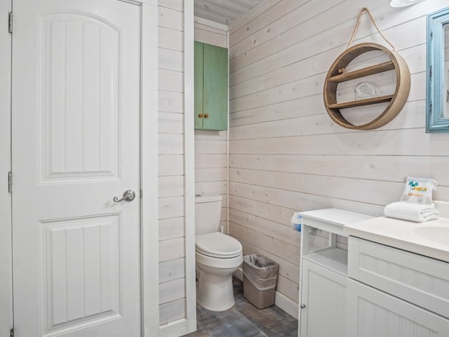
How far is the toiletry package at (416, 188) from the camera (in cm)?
145.4
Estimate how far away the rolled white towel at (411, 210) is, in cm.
137.8
